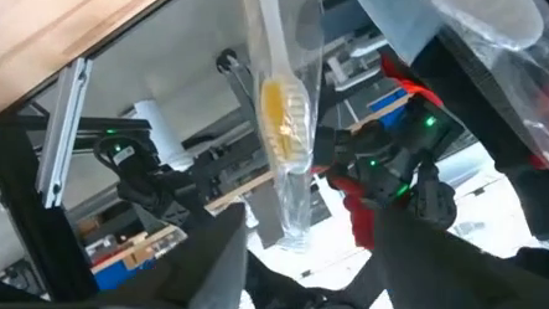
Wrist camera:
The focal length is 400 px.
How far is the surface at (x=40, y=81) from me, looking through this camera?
The camera is 38.3 cm from the surface at (x=40, y=81).
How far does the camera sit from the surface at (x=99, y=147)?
The depth is 59.9 cm.
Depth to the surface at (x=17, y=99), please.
Depth: 39.6 cm.
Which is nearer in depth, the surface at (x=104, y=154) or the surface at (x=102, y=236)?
It's the surface at (x=104, y=154).
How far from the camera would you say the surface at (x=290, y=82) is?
About 11.8 cm.
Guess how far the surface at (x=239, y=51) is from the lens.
I'd estimate 292.5 cm.
